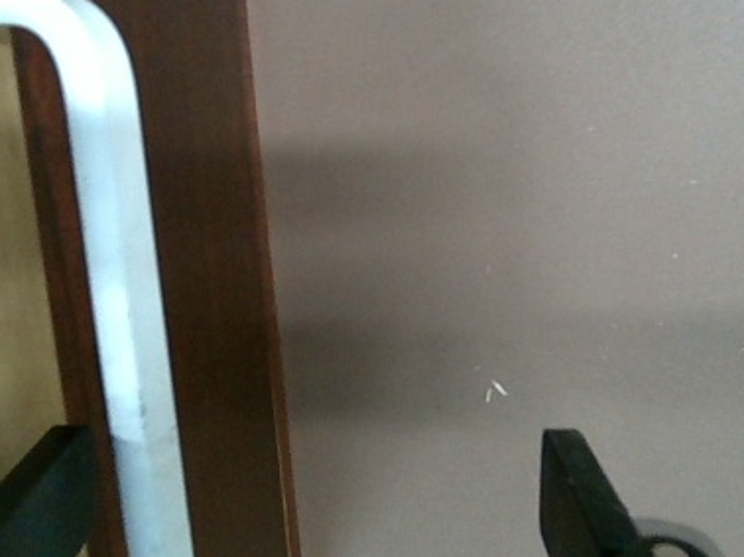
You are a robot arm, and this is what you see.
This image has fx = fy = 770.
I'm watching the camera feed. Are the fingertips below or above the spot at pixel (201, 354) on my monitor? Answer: The fingertips appear below the spot at pixel (201, 354) in the frame.
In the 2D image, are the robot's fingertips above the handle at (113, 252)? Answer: No.
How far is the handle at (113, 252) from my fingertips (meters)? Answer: I'd put it at 0.067 meters.
